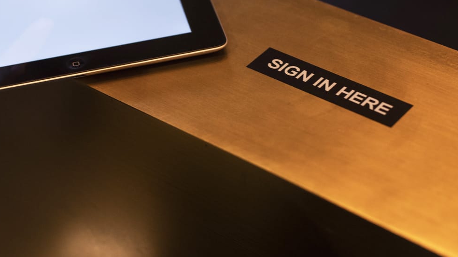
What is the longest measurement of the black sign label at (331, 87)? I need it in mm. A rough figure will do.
~90 millimeters.

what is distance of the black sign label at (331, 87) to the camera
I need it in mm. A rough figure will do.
~548 millimeters.

